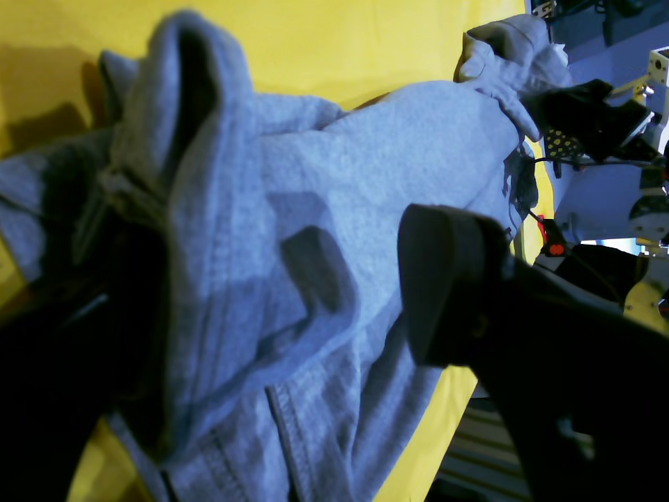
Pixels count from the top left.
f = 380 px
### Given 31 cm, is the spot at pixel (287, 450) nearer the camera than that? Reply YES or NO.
YES

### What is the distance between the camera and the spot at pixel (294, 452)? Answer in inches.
Approx. 5.3 in

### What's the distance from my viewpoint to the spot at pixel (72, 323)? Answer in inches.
Approx. 2.4 in

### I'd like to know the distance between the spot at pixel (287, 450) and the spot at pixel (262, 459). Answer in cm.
Approx. 1.2 cm

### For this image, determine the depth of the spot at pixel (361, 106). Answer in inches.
Approx. 8.0 in

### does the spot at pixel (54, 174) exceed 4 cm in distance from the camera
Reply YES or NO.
YES

